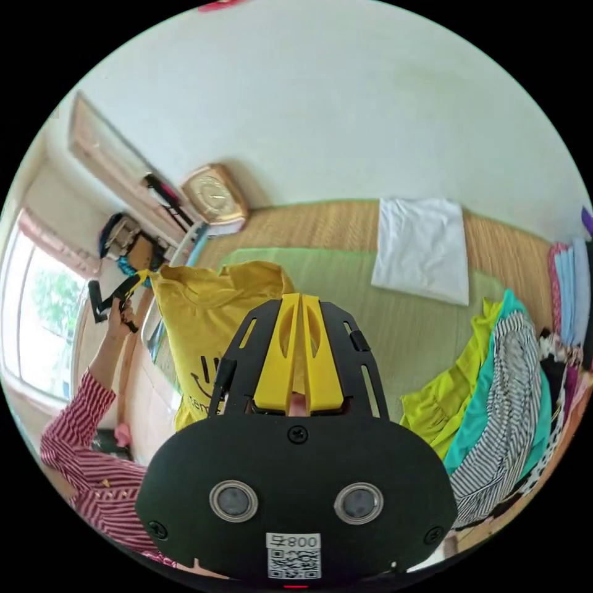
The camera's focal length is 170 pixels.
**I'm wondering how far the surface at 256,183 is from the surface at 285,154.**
approx 25.6 centimetres

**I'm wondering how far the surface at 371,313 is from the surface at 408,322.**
approx 11.3 centimetres

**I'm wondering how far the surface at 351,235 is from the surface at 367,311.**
approx 30.6 centimetres

